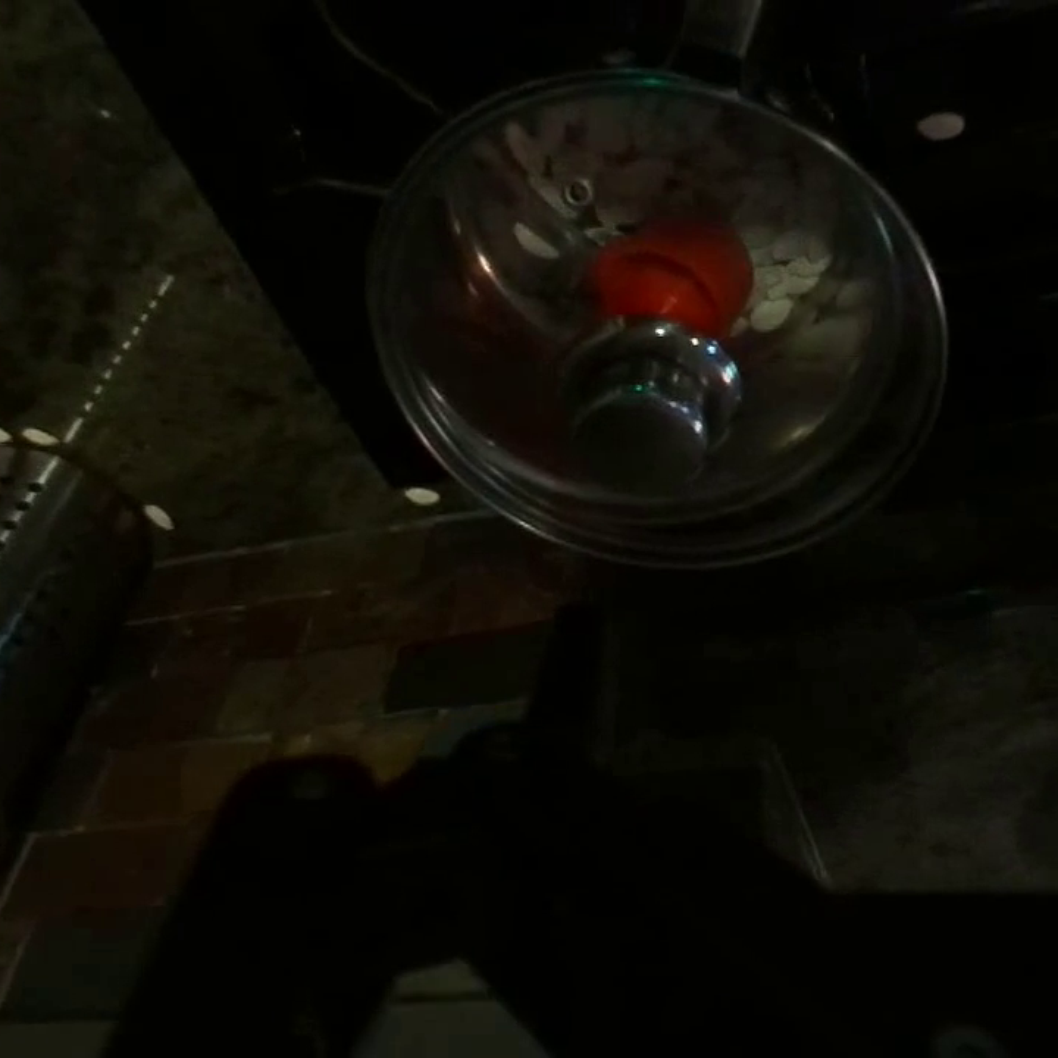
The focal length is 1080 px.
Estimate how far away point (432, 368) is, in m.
0.399
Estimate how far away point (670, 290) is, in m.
0.397
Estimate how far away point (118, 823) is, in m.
0.577
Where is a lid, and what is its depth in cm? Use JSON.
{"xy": [582, 384], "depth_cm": 33.7}
